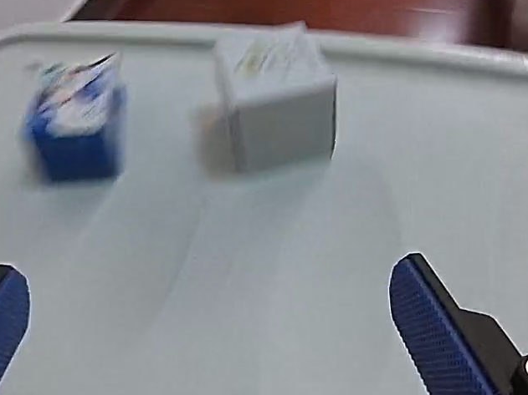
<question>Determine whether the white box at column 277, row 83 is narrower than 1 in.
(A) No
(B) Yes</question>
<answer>(A)</answer>
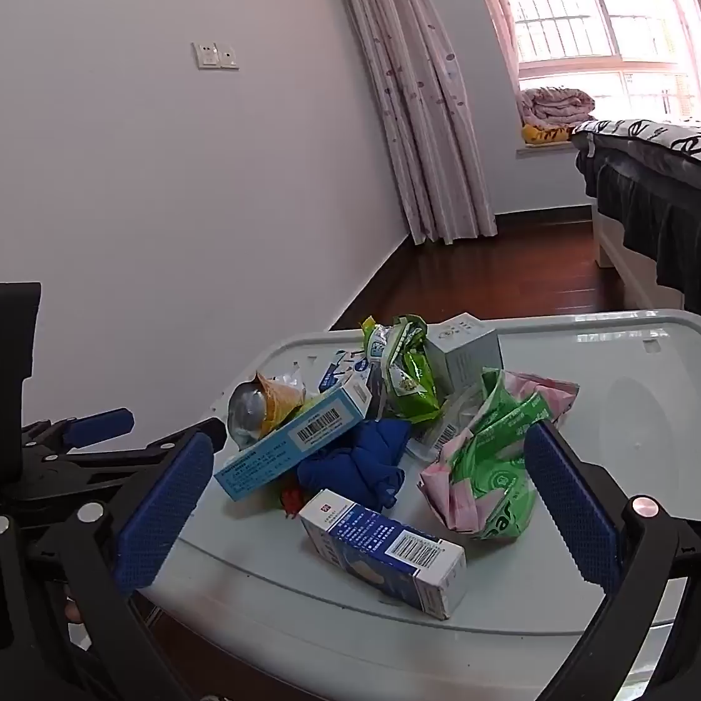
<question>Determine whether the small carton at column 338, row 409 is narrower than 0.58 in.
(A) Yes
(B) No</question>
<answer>(B)</answer>
